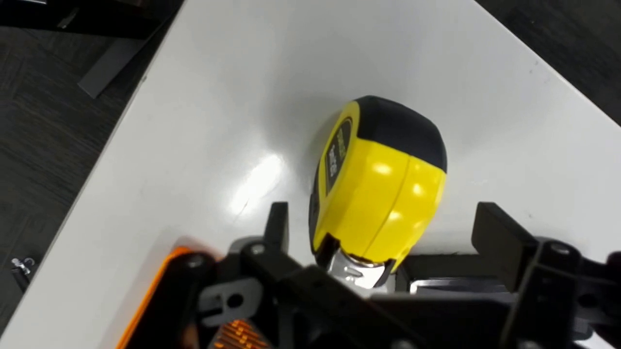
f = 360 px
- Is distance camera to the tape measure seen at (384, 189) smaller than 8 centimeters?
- nope
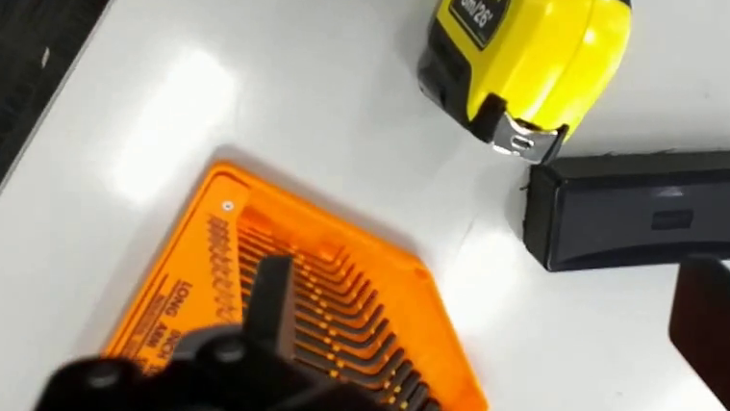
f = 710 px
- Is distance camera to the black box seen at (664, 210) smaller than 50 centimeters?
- yep
